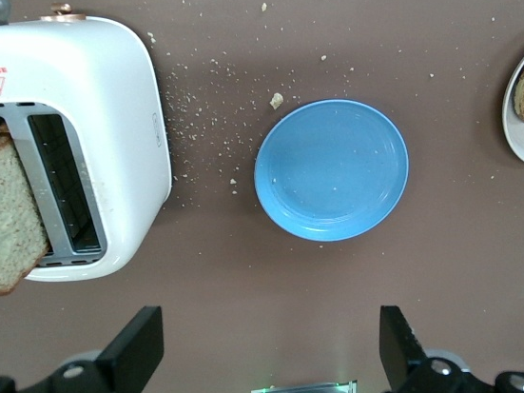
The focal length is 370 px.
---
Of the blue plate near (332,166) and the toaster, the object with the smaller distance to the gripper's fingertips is the toaster.
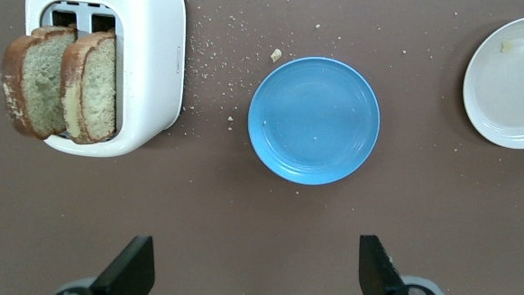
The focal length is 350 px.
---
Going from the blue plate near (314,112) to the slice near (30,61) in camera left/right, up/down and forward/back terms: 281 millimetres left, 47 millimetres up and 224 millimetres back.
